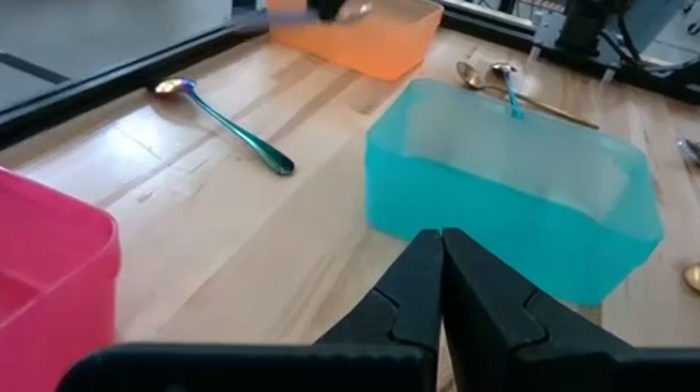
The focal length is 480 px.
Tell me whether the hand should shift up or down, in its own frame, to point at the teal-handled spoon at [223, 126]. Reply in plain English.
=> It's down in the gripper's frame.
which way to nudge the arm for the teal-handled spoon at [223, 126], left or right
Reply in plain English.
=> It's left for the teal-handled spoon at [223, 126].
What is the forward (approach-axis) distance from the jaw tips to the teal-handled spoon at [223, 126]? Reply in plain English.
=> Estimated 28.7 cm.
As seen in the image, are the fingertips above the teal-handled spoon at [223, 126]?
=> No.
